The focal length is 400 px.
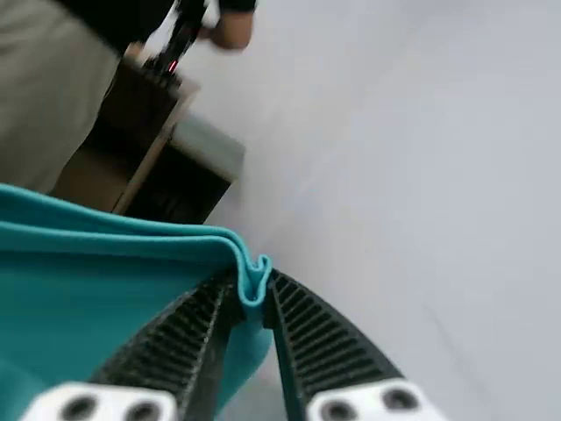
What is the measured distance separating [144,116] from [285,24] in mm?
621

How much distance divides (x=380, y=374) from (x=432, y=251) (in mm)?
622

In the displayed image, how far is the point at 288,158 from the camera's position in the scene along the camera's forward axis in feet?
4.445

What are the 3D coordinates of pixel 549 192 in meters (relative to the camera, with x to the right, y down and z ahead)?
(0.365, -0.018, 0.534)

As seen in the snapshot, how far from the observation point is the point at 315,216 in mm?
1060

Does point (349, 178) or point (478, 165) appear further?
point (349, 178)

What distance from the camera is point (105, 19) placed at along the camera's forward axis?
69.3 cm

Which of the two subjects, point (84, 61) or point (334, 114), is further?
point (334, 114)

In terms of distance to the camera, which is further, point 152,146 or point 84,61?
point 152,146

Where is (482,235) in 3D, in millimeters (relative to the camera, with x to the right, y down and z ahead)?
(306, 44, 592)

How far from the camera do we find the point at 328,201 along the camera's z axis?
1.043 m

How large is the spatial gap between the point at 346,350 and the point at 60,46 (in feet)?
2.426

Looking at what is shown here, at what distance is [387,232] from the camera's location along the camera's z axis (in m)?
0.780

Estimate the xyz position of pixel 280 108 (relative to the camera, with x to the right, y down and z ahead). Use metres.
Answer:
(0.015, -0.335, 1.367)

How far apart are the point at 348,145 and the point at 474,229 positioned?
553mm

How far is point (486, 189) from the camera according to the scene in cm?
63.1

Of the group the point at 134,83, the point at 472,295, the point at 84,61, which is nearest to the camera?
the point at 472,295

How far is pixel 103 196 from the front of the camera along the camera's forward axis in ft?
3.352

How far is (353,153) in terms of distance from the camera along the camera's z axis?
106.2cm

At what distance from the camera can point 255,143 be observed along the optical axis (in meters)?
1.411

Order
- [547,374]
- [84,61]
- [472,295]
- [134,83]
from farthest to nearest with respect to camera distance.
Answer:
[134,83], [84,61], [472,295], [547,374]

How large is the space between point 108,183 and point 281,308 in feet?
3.317

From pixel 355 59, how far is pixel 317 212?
1.765ft
